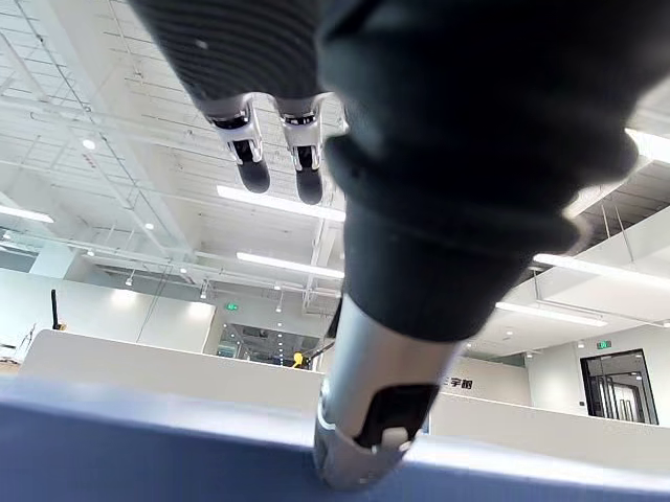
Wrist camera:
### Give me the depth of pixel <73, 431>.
~9.1 centimeters

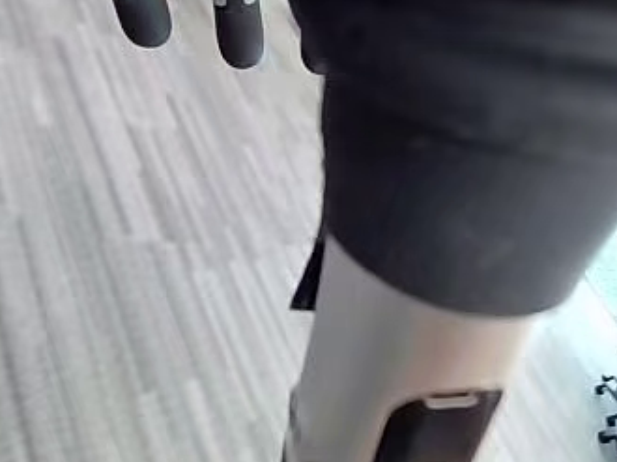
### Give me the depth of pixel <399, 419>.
~8.3 centimeters

